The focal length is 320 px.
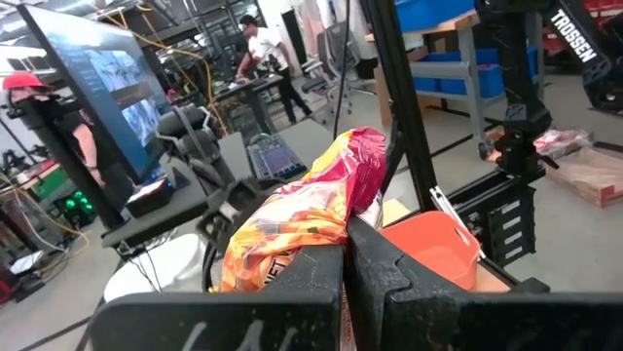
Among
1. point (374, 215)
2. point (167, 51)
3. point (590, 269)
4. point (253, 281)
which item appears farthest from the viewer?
point (167, 51)

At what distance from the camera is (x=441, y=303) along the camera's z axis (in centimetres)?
4.1

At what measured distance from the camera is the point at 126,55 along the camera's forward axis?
1032 mm

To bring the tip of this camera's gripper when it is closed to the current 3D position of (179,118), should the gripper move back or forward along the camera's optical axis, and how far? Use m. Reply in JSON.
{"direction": "forward", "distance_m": 0.364}

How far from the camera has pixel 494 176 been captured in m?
0.70

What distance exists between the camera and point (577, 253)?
4.421ft

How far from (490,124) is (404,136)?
2479 mm

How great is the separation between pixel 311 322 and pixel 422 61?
2953 millimetres

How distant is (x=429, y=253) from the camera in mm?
590

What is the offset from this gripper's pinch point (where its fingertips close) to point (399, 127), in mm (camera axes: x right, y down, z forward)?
(138, -108, 436)

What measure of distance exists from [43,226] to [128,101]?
3666 mm

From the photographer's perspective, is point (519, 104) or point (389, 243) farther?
point (519, 104)

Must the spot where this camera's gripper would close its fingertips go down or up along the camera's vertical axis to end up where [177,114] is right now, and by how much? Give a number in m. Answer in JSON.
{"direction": "up", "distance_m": 0.116}

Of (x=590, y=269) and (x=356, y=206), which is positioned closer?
(x=356, y=206)

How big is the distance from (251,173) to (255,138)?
48.2cm

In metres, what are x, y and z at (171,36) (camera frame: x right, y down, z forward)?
(-1.934, -1.929, 4.255)

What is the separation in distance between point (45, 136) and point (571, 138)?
8.315 ft

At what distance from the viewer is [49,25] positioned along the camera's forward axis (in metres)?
0.65

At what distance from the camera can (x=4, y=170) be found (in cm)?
348.6

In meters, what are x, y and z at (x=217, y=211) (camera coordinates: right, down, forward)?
(-0.088, 0.029, 0.286)

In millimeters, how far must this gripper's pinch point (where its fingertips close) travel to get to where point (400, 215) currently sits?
645

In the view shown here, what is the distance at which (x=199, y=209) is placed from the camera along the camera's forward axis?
0.88 meters

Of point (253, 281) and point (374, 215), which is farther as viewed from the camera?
point (374, 215)

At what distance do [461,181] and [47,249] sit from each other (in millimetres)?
4160

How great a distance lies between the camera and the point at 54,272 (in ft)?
10.30

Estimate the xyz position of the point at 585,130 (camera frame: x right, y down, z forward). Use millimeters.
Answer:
(1822, -325, 2093)

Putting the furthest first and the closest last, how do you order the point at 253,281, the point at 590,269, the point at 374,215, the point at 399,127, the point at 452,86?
the point at 452,86 > the point at 590,269 > the point at 399,127 > the point at 374,215 > the point at 253,281
